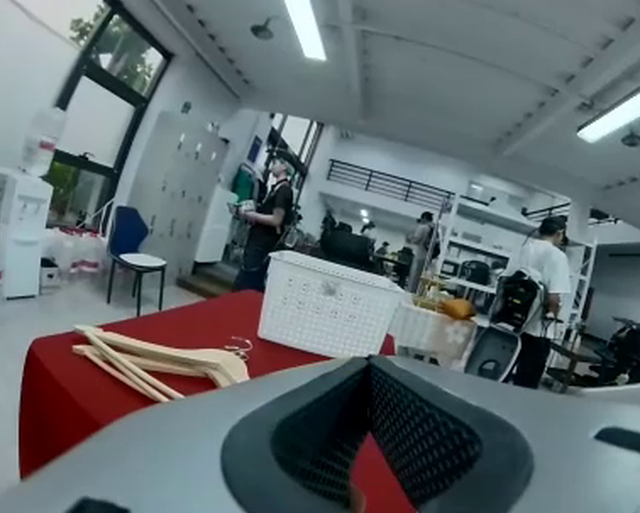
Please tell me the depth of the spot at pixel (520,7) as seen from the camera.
roughly 911mm

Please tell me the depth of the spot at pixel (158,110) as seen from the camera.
roughly 2523mm

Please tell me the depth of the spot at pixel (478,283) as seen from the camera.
roughly 2568mm

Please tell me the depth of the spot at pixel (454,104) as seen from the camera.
roughly 2335mm

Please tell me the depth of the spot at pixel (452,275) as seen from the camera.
roughly 2666mm

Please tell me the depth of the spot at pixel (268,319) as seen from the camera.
roughly 655mm

